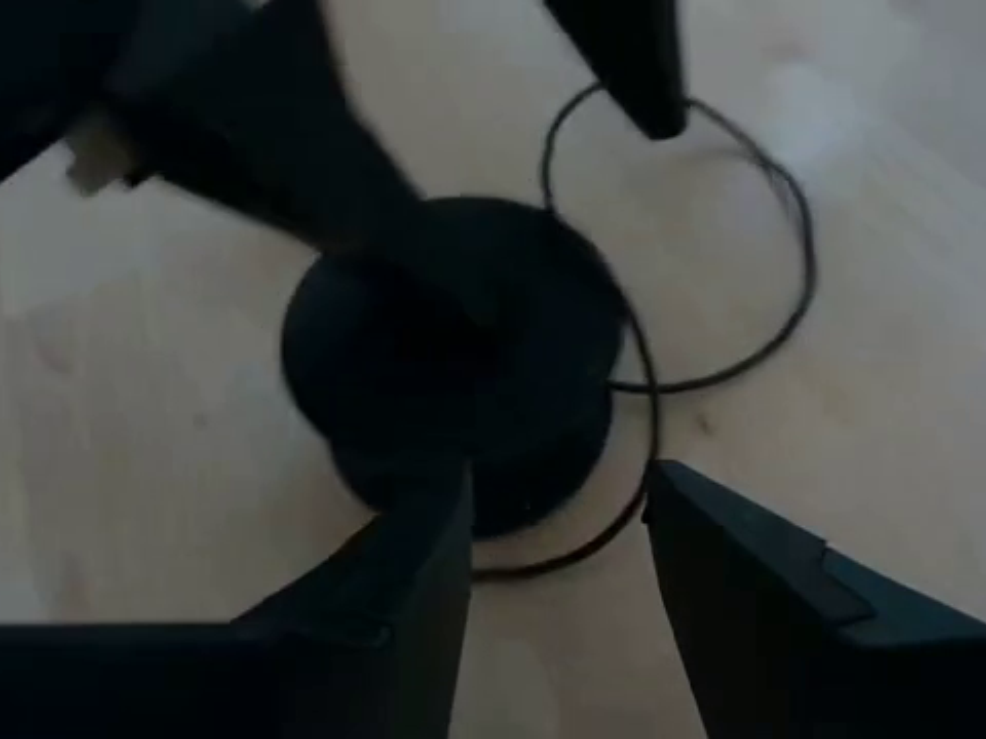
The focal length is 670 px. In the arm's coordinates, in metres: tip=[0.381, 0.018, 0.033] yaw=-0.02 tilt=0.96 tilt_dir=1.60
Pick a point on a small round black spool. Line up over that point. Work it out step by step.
Small round black spool: at (422, 389)
Spot straight below the gripper: (561, 557)
Offset right in the image ≈ -0.024 m
Offset up in the image ≈ 0.020 m
Image right, in the arm's axes = (cos(yaw), sin(yaw)) = (cos(-0.02), sin(-0.02)) = (1.000, -0.020)
Image up, in the arm's axes = (-sin(yaw), cos(yaw)) = (0.020, 1.000)
Move = offset right × image right + offset up × image up = -0.024 × (1.000, -0.020) + 0.020 × (0.020, 1.000) = (-0.024, 0.020) m
New position = tip + move = (0.381, 0.018) + (-0.024, 0.020) = (0.357, 0.038) m
Length of the move = √((-0.024)² + 0.020²) = 0.031 m
Lined up before the move (within 0.02 m)? 0.031 ≥ 0.02, so no
